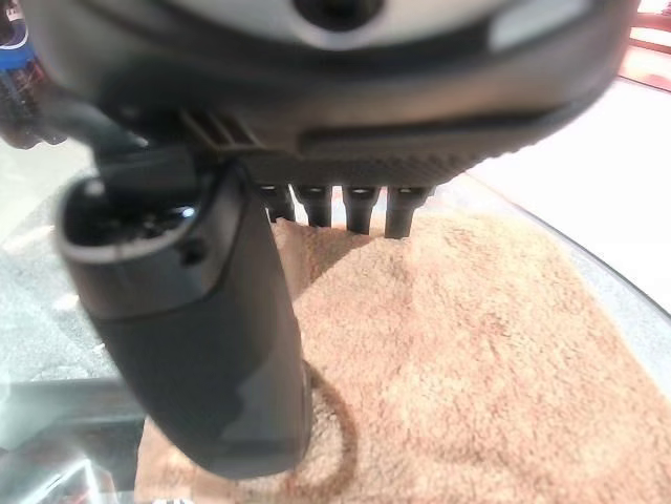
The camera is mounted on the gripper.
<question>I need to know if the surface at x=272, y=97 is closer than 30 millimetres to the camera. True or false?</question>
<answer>False</answer>
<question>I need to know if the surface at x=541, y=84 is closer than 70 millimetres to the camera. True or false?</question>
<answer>True</answer>
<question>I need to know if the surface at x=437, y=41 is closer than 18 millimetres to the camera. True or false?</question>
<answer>False</answer>
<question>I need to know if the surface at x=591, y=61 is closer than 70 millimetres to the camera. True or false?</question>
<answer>True</answer>
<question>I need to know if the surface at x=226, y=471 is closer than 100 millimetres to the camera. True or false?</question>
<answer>True</answer>
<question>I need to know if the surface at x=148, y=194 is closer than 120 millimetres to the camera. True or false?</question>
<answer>True</answer>
